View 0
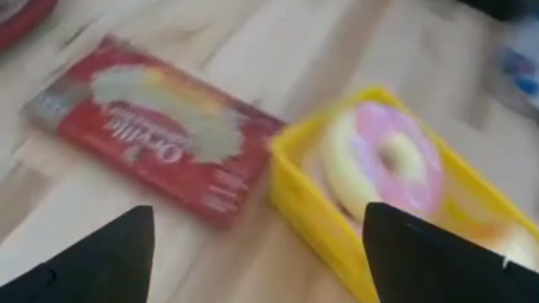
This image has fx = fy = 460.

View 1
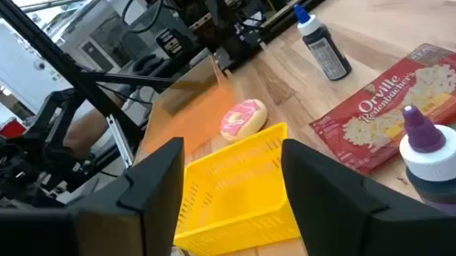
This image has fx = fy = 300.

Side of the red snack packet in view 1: right.
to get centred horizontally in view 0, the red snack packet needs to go right.
